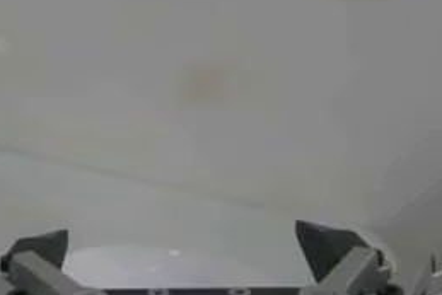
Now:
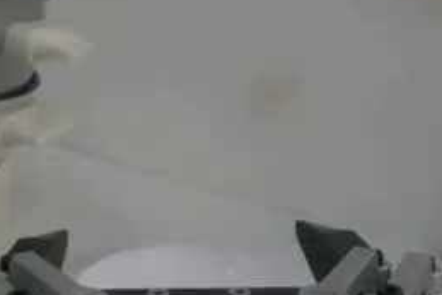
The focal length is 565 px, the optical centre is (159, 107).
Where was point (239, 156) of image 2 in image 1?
[177, 148]
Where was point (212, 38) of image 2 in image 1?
[143, 30]
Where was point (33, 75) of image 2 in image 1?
out of view
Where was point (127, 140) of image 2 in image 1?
[61, 139]
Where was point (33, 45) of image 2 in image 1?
out of view
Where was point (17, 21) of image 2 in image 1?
out of view
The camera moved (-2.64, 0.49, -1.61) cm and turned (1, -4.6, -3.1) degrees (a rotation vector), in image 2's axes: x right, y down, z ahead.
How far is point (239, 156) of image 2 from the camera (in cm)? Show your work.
In image 1: (177, 148)
Lens distortion: small
Corrected for the turn = (177, 148) rotated by (-1, 4.6, 3.1) degrees = (220, 160)
Parallax in x = 220 - 239 = -19 px
Pixels from centre = 220 - 159 = 61 px
Depth = (focal length * move right - pixels from centre * move ahead) / parallax = (565 * (-2.64) - 61 * (-1.61)) / (-19) = (-1491.6 - (-98.21)) / (-19) = -1393.39 / (-19) = 73.3 cm
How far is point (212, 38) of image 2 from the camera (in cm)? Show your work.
In image 1: (143, 30)
Lens distortion: small
Corrected for the turn = (143, 30) rotated by (-1, 4.6, 3.1) degrees = (192, 40)
Parallax in x = 192 - 212 = -20 px
Pixels from centre = 192 - 159 = 33 px
Depth = (focal length * move right - pixels from centre * move ahead) / parallax = (565 * (-2.64) - 33 * (-1.61)) / (-20) = (-1491.6 - (-53.13)) / (-20) = -1438.47 / (-20) = 71.9 cm
